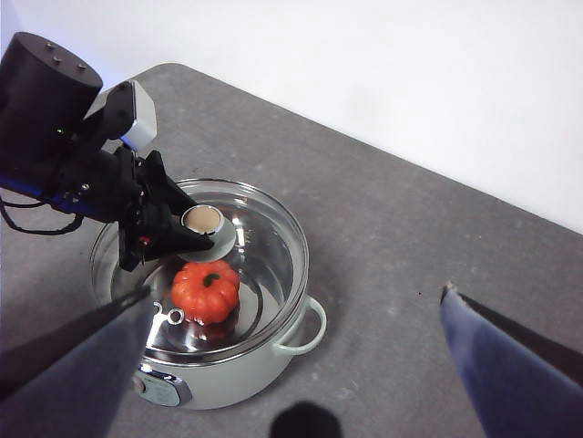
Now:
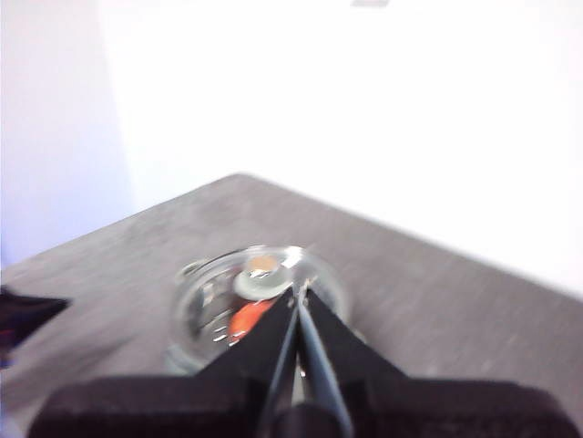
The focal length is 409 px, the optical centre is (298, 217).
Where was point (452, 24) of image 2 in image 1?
out of view
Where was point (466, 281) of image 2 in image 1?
[425, 207]
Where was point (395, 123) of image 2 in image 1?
[359, 17]
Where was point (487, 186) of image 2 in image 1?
[458, 102]
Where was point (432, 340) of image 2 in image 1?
[389, 279]
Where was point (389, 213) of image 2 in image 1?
[346, 126]
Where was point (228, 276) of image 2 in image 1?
hidden
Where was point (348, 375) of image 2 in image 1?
on the gripper
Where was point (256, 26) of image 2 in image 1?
out of view
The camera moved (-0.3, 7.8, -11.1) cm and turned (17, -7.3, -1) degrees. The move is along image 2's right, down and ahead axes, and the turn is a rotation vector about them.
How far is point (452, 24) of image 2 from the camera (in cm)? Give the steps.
Match in image 1: out of view, so can't triangulate
Depth ≈ 72.4 cm
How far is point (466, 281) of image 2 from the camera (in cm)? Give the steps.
Match in image 1: (425, 207)
Lens distortion: small
Without the rotation = (425, 207) rotated by (-17, 7.3, 1) degrees = (491, 337)
Parallax in y = 337 − 281 = 56 px
Pixels from centre = 337 − 217 = 120 px
Depth = (focal length × move down − pixels from centre × move ahead) ÷ parallax = (409 × 7.8 − 120 × (-11.1)) ÷ 56 = (3190.2 − (-1332)) ÷ 56 = 4522.2 ÷ 56 = 80.8 cm
